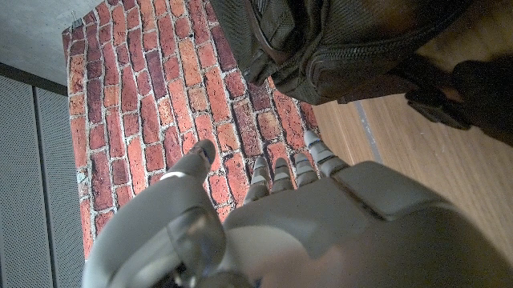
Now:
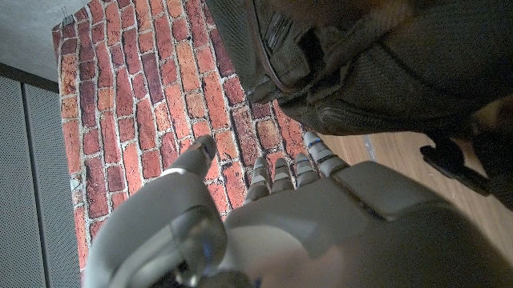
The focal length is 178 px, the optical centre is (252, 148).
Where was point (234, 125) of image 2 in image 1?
[235, 117]
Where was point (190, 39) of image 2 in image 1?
[192, 36]
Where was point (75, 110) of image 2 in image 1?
[82, 107]
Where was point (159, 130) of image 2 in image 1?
[162, 124]
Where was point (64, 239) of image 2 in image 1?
[70, 238]
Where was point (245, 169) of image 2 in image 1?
[246, 160]
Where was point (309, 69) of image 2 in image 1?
[295, 23]
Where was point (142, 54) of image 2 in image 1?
[146, 52]
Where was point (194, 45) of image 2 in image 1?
[196, 42]
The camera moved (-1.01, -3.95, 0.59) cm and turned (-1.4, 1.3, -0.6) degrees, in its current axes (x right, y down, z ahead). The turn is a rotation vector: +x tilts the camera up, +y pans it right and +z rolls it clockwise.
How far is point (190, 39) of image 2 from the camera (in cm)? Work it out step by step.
Match in image 1: (192, 36)
Lens distortion: small, but non-square pixels can throw off triangulation
Depth by eye ≈ 64.8 cm
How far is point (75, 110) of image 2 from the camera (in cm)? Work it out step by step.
Match in image 1: (82, 107)
Lens distortion: small
Without the rotation = (82, 107) rotated by (1.4, -1.3, 0.6) degrees = (73, 100)
Shift in y = 100 - 110 = -10 px
Pixels from centre = 100 - 148 = -48 px
Depth = (focal length · move down - pixels from centre · move ahead) / shift = (178 · (-3.95) - (-48) · 0.59) / (-10) = (-703.1 - (-28.32)) / (-10) = -674.78 / (-10) = 67.5 cm
